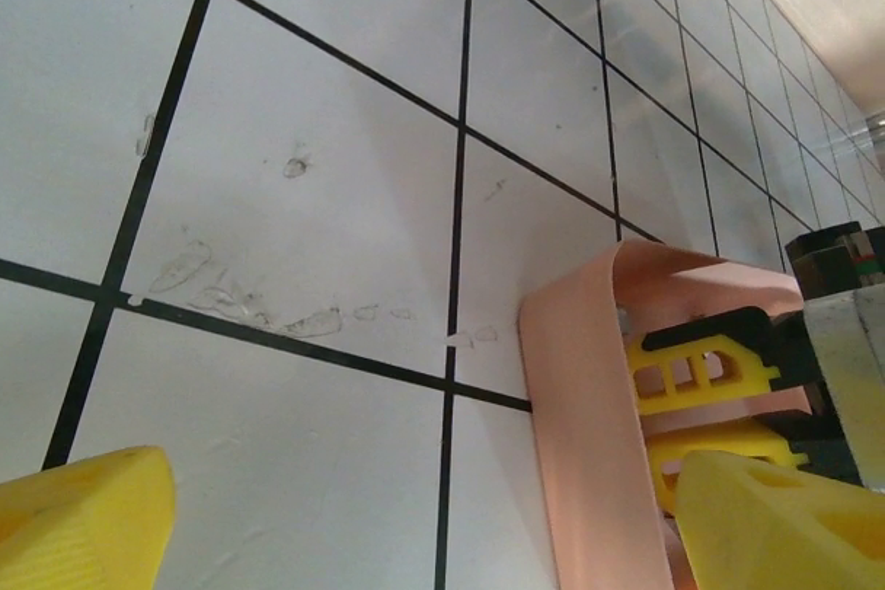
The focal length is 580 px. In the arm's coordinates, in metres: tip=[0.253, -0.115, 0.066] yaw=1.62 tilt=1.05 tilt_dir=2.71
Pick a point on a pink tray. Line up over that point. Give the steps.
Pink tray: pixel (620, 561)
Spot straight below the gripper: (267, 488)
Gap right in the picture ≈ 0.094 m
Gap up in the picture ≈ -0.017 m
Picture right, in the arm's axes = (cos(yaw), sin(yaw)) = (cos(1.62), sin(1.62)) = (-0.049, 0.999)
Picture up, in the arm's axes = (-sin(yaw), cos(yaw)) = (-0.999, -0.049)
Move = gap right × picture right + gap up × picture up = 0.094 × (-0.049, 0.999) + (-0.017) × (-0.999, -0.049) = (0.012, 0.095) m
New position = tip + move = (0.253, -0.115) + (0.012, 0.095) = (0.265, -0.020) m
Distance to move = √(0.012² + 0.095²) = 0.096 m
Lined up before the move (within 0.02 m)? 0.096 ≥ 0.02, so no
